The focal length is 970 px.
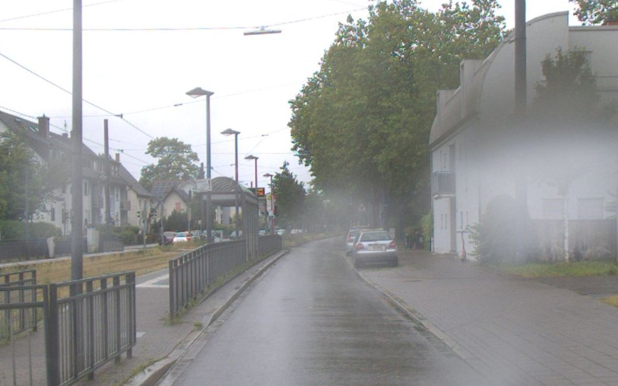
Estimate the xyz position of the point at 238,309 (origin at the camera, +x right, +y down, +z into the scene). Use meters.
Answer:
(-1.34, 2.09, 18.15)

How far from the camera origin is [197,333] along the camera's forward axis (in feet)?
46.6

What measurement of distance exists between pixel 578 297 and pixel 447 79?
130ft

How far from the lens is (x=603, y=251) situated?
33.8 meters

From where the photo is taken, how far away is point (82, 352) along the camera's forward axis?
8.89 m

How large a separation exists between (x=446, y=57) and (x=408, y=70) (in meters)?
5.33

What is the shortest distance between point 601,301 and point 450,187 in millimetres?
27491

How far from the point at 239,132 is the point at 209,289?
13.6 meters

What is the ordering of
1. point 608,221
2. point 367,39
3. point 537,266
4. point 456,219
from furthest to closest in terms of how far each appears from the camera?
point 367,39
point 456,219
point 608,221
point 537,266

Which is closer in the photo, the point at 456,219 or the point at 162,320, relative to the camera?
the point at 162,320

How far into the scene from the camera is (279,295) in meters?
21.2

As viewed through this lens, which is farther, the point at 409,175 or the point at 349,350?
the point at 409,175

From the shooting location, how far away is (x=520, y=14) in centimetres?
3332

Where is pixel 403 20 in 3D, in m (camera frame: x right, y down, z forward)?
(5.99, -10.42, 61.60)

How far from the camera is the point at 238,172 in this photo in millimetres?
33470

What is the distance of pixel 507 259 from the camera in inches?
1305

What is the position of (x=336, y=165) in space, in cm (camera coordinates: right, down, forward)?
(179, -169, 6294)

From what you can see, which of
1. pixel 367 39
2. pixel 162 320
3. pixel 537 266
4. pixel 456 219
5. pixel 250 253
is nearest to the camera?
pixel 162 320

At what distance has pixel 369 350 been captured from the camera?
40.7 ft

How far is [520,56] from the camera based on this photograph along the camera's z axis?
33.3m

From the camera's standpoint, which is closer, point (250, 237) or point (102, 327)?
point (102, 327)

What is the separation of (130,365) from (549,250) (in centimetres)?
2569

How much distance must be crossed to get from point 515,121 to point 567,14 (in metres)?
9.50
